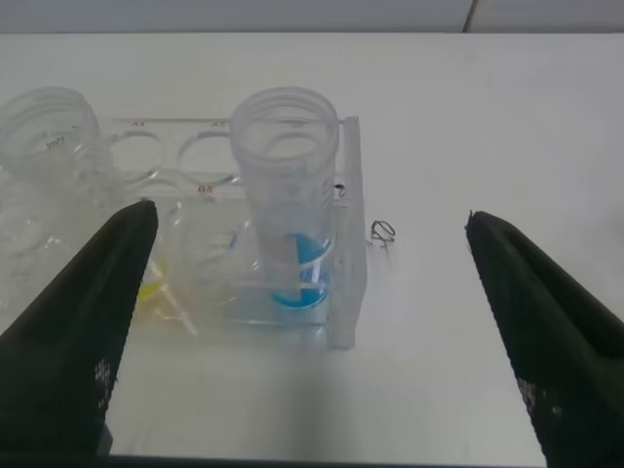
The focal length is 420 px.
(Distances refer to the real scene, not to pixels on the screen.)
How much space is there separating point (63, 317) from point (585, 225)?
268 millimetres

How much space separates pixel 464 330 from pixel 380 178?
0.335 feet

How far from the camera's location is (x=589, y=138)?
0.948ft

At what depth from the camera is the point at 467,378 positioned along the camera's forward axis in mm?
202

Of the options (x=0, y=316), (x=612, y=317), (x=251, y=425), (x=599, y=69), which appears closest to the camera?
(x=612, y=317)

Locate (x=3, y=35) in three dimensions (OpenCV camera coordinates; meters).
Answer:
(-0.265, -0.170, 0.339)

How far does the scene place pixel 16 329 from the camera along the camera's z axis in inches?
2.84

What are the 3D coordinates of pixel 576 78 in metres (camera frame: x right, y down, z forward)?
(0.190, -0.112, 0.321)

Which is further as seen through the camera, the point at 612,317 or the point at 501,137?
the point at 501,137

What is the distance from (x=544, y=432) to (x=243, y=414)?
13.4 centimetres

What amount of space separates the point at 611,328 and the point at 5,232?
274mm

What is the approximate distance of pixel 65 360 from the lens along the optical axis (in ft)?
0.23

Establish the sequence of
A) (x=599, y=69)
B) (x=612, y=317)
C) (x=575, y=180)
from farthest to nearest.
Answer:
(x=599, y=69) > (x=575, y=180) > (x=612, y=317)

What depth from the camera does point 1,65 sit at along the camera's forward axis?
31.9cm

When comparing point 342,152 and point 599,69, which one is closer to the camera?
point 342,152

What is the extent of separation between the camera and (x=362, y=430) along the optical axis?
0.615 feet

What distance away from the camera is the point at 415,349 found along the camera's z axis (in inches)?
8.20

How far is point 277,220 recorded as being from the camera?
13.4cm

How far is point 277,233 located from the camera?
14.0 centimetres

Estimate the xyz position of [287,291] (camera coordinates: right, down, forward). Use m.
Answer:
(-0.010, 0.023, 0.171)

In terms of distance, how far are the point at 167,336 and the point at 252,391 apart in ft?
0.17

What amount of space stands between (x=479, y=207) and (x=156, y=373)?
0.655 ft

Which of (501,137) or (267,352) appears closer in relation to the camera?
(267,352)
